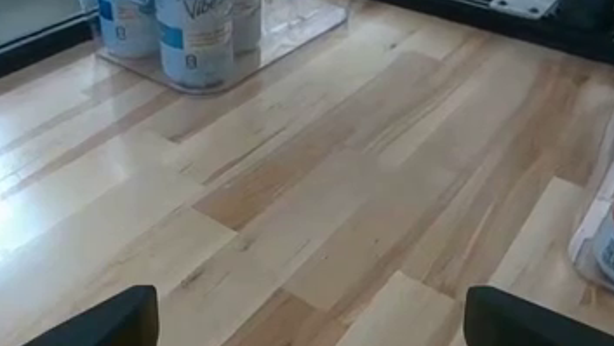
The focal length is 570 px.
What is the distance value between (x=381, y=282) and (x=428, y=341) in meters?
0.04

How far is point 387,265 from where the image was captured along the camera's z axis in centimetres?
31.8

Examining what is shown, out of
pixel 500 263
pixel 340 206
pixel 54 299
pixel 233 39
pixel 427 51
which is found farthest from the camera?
pixel 427 51

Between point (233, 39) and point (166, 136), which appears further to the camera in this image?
point (233, 39)

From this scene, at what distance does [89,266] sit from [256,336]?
0.343ft

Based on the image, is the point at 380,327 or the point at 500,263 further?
the point at 500,263

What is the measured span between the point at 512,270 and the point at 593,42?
309 mm

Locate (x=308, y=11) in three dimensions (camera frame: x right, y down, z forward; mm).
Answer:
(1, -158, 567)

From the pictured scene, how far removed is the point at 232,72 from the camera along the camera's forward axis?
0.47 metres

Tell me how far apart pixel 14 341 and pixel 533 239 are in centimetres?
29.2

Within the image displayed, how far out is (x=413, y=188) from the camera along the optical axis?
1.231 feet

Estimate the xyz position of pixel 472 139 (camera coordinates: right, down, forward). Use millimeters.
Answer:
(120, -24, 425)

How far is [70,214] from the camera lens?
0.34 metres

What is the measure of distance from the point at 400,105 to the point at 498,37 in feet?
0.58

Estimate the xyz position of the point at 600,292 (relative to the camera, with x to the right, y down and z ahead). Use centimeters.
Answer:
(15.9, 6.6, 31.1)

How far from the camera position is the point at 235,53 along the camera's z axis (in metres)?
0.47

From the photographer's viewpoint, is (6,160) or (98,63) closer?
(6,160)

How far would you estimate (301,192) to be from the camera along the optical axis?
365 millimetres

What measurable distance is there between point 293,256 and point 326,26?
0.32 metres

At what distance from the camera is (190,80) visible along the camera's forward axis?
452mm

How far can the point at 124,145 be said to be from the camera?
39.6cm

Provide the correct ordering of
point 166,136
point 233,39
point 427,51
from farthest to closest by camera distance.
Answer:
1. point 427,51
2. point 233,39
3. point 166,136

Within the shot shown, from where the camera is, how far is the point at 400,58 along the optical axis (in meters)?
0.53
